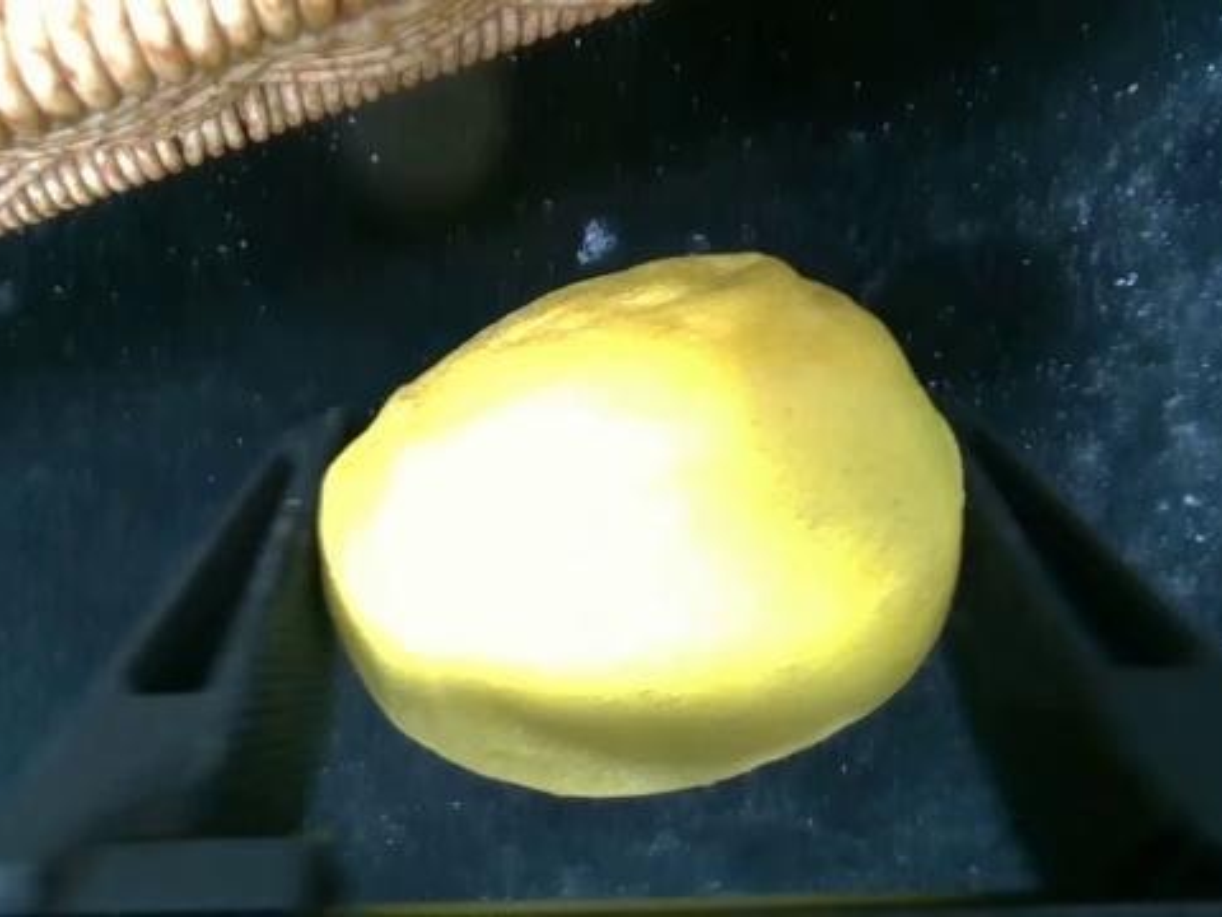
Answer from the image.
Input: Depth of the yellow lemon at column 645, row 505 from the viewer?
(A) 16.1 cm (B) 7.6 cm
Output: (B)
Input: What does the yellow lemon at column 645, row 505 measure across?
(A) 6.9 cm (B) 4.7 cm (C) 10.0 cm (D) 3.3 cm
Output: (A)
